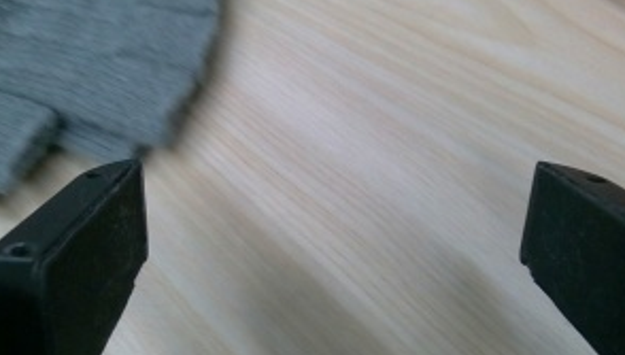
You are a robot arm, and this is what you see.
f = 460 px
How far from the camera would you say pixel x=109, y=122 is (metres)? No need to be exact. 0.14 m.
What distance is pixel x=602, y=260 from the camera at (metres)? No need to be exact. 0.08 m.
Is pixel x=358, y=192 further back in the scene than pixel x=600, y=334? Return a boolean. True
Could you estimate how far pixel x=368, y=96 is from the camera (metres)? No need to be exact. 0.15 m.
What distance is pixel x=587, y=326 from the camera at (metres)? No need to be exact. 0.08 m.
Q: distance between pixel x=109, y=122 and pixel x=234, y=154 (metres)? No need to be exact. 0.04 m.
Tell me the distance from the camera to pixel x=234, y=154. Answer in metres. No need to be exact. 0.14 m.
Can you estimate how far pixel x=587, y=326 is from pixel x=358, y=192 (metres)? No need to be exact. 0.07 m.
